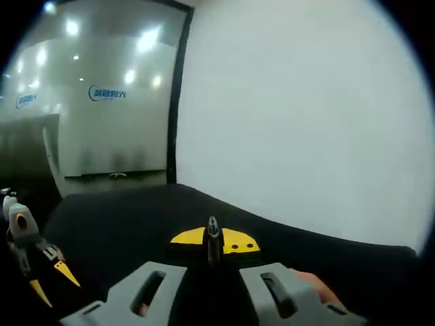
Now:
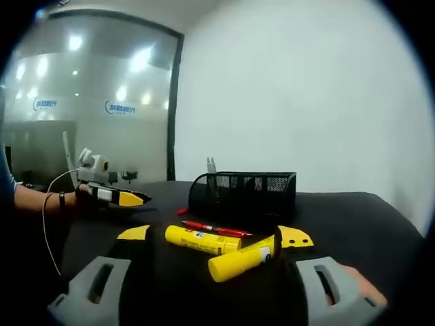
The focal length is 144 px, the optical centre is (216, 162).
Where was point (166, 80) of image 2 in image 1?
[171, 58]
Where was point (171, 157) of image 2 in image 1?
[172, 153]
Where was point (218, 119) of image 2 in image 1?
[236, 107]
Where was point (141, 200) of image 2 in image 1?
out of view
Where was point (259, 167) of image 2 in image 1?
[294, 192]
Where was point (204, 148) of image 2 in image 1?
[214, 148]
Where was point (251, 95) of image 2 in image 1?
[289, 75]
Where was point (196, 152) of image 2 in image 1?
[202, 152]
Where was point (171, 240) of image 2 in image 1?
out of view
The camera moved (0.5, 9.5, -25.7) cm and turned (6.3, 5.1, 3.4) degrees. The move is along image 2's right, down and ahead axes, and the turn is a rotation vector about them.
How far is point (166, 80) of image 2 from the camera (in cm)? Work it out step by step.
Same point in image 1: (171, 58)
Lens distortion: too large to triangulate
Depth by eye ~ 105.6 cm
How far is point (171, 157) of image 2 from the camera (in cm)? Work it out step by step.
Same point in image 1: (172, 153)
Lens distortion: small
Corrected for the turn = (172, 153) rotated by (-6.3, -5.1, -3.4) degrees = (158, 172)
Parallax in y = 172 - 157 = 15 px
Pixels from centre = 172 - 162 = 10 px
Depth = (focal length * move down - pixels from centre * move ahead) / parallax = (144 * 9.5 - 10 * (-25.7)) / 15 = (1368 - (-257)) / 15 = 1625 / 15 = 108.3 cm
